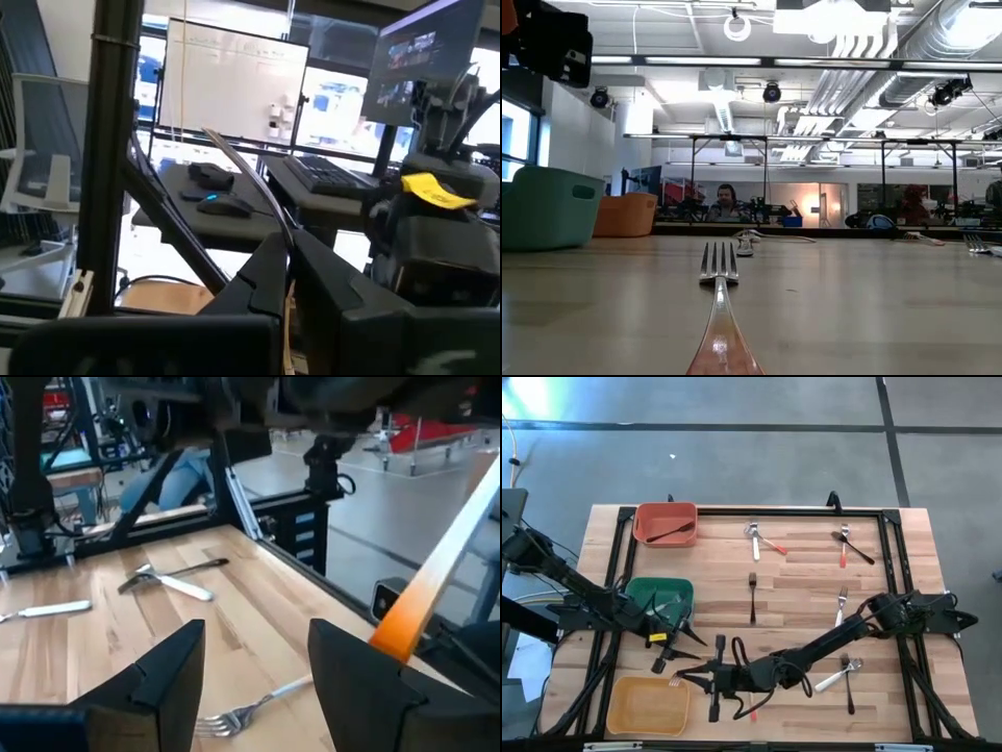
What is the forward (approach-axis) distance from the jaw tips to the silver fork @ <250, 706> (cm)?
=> 14.5
